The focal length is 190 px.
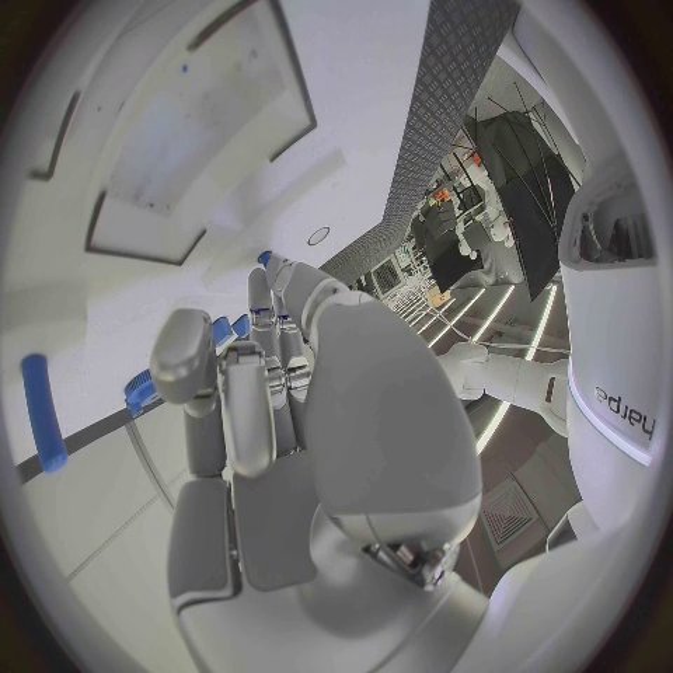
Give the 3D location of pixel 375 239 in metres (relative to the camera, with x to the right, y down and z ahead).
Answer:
(0.076, -0.131, 0.300)

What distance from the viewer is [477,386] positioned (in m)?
0.38

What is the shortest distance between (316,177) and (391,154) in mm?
61

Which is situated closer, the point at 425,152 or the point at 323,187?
the point at 323,187

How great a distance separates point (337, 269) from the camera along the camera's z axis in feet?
1.09

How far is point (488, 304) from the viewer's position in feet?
8.96

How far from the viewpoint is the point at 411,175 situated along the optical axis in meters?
0.16

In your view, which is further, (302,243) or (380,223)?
(380,223)

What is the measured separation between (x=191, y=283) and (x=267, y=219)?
0.06m

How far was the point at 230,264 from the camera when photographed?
11.0 centimetres

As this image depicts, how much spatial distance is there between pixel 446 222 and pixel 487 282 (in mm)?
2391

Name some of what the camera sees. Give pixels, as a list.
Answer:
- blue peg (44, 412)

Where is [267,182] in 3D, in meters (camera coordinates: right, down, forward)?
(-0.029, -0.055, 0.072)

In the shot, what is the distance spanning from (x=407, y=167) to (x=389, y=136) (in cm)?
7.7

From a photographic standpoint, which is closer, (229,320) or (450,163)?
(229,320)

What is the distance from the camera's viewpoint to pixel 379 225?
0.798 feet

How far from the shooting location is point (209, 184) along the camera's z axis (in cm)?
4.4

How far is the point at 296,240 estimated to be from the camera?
139 mm
